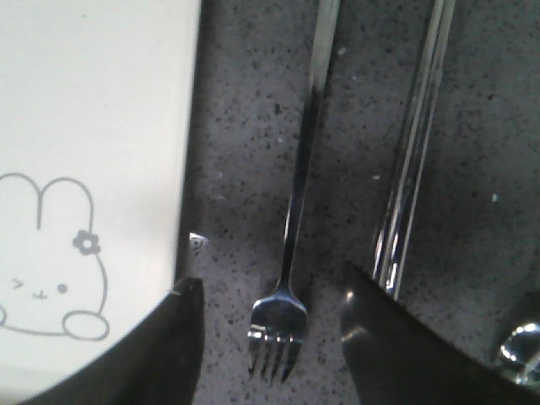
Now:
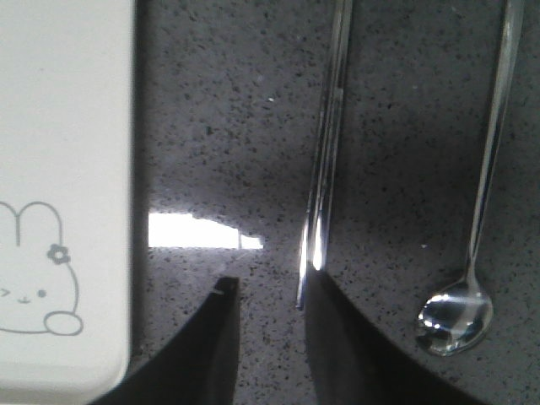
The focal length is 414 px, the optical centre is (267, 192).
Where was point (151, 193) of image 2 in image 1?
[202, 178]
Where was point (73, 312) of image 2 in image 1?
[99, 313]
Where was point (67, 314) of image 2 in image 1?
[90, 315]
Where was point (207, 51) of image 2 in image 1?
[285, 15]
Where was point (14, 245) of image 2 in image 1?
[34, 229]
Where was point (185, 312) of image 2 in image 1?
[230, 321]
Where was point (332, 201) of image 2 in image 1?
[414, 203]
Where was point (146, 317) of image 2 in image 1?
hidden
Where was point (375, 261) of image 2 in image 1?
[456, 277]
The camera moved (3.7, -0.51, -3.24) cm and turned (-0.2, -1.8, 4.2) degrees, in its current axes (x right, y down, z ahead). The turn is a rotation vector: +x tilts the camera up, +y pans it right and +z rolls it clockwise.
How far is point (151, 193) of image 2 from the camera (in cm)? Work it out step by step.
In image 1: (202, 178)
Lens distortion: small
With the camera's turn undone = (202, 178) rotated by (0.2, 1.8, -4.2) degrees = (214, 181)
Disparity in x = 214 - 151 = 63 px
Pixels from centre = 214 - 267 = -53 px
Depth = (focal length · move right - pixels from centre · move ahead) / disparity = (414 · 3.7 - (-53) · (-3.24)) / 63 = (1531.8 - 171.72) / 63 = 1360.08 / 63 = 21.6 cm
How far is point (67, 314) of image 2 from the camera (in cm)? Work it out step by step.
In image 1: (90, 315)
Lens distortion: small
With the camera's turn undone = (90, 315) rotated by (0.2, 1.8, -4.2) degrees = (115, 324)
Disparity in x = 115 - 67 = 48 px
Pixels from centre = 115 - 267 = -152 px
Depth = (focal length · move right - pixels from centre · move ahead) / disparity = (414 · 3.7 - (-152) · (-3.24)) / 48 = (1531.8 - 492.48) / 48 = 1039.32 / 48 = 21.7 cm
